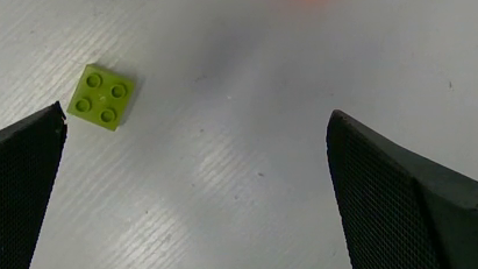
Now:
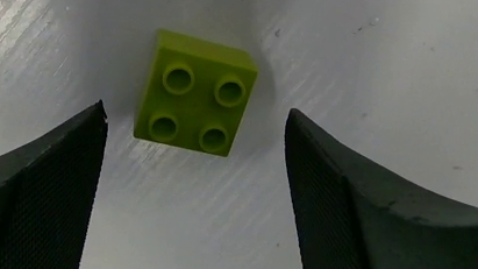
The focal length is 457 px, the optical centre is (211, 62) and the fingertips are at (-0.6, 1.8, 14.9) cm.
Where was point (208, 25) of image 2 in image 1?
[115, 64]
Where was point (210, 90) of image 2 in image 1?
[107, 89]
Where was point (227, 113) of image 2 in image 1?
[115, 103]
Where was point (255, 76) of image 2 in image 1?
[133, 87]
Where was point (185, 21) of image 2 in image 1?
[104, 60]
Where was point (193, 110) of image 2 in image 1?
[97, 98]
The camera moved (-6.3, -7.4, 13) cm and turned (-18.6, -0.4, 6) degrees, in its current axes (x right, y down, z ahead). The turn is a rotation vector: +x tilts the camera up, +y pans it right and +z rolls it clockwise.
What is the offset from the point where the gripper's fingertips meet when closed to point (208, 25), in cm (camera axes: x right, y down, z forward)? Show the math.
Same point in image 1: (115, 64)
Lens distortion: small
Without the rotation = (115, 64) rotated by (18.6, 0.4, -6) degrees = (106, -78)
Shift in y = -78 - 25 = -103 px
Pixels from centre = -78 - 62 = -140 px
Depth = (focal length * move down - pixels from centre * move ahead) / shift = (457 * (-7.4) - (-140) * 13) / (-103) = (-3381.8 - (-1820)) / (-103) = -1561.8 / (-103) = 15.2 cm
Right of the camera = (x - centre x) * depth / focal length = (208 - 211) * 15.2 / 457 = -0.1 cm
Down from the camera = (y - centre y) * depth / focal length = (25 - 62) * 15.2 / 457 = -1.2 cm
From the fingertips = (right, down, depth) - fingertips = (-0.1, -1.2, 15.2) - (-0.6, 1.8, 14.9) = (0.5, -3.0, 0.3) cm
Would the fingertips close on that exact spot? no
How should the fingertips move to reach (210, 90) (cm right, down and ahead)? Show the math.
Same point in image 1: (107, 89)
Lens distortion: small
Without the rotation = (107, 89) rotated by (18.6, 0.4, -6) degrees = (103, -51)
Shift in y = -51 - 90 = -141 px
Pixels from centre = -51 - 62 = -113 px
Depth = (focal length * move down - pixels from centre * move ahead) / shift = (457 * (-7.4) - (-113) * 13) / (-141) = (-3381.8 - (-1469)) / (-141) = -1912.8 / (-141) = 13.6 cm
Right of the camera = (x - centre x) * depth / focal length = (210 - 211) * 13.6 / 457 = 0.0 cm
Down from the camera = (y - centre y) * depth / focal length = (90 - 62) * 13.6 / 457 = 0.8 cm
From the fingertips = (right, down, depth) - fingertips = (0.0, 0.8, 13.6) - (-0.6, 1.8, 14.9) = (0.6, -1.0, -1.3) cm
Would the fingertips close on that exact spot? maybe
